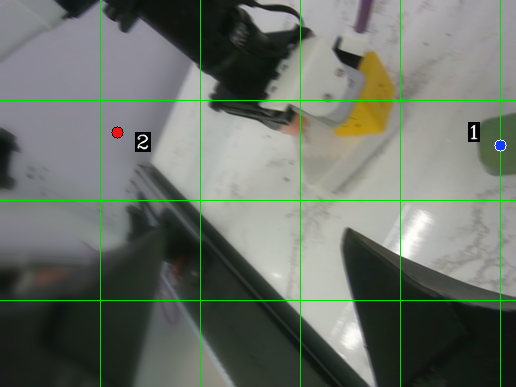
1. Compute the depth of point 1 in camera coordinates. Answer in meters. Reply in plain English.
It's roughly 0.266 m from the lens.
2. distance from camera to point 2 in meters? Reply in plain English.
It's about 0.757 m away.
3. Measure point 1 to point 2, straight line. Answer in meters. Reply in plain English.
Estimated: 0.741 m.
